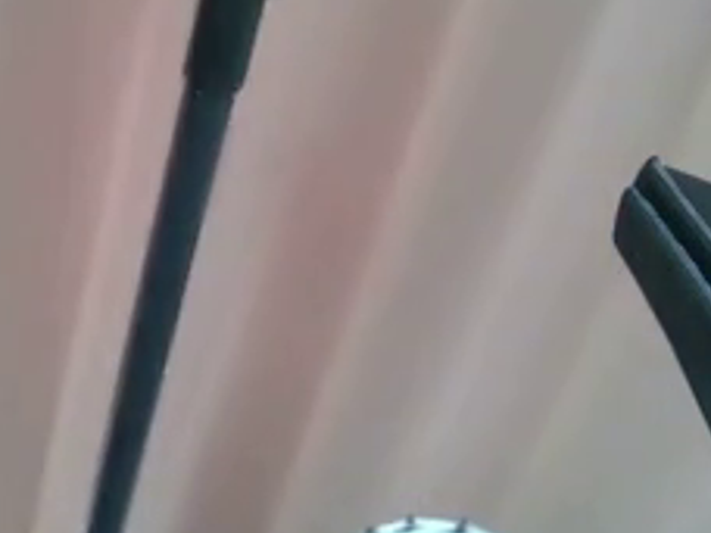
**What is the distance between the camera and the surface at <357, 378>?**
approximately 78.0 cm

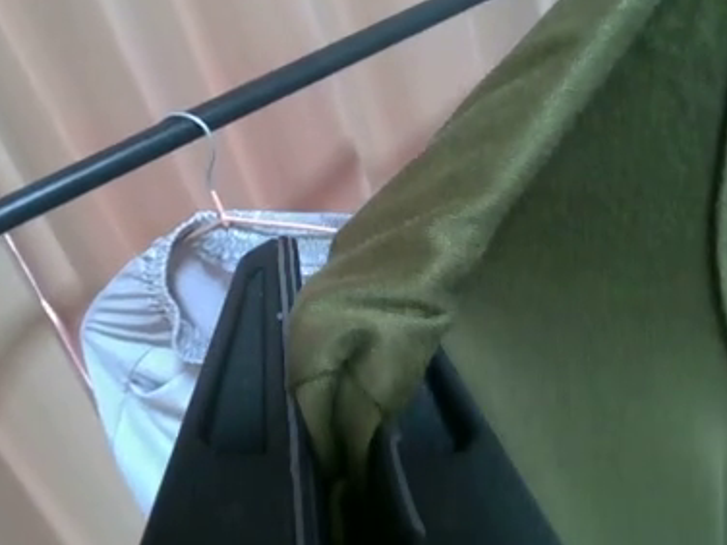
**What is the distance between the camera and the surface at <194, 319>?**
approximately 53.5 cm

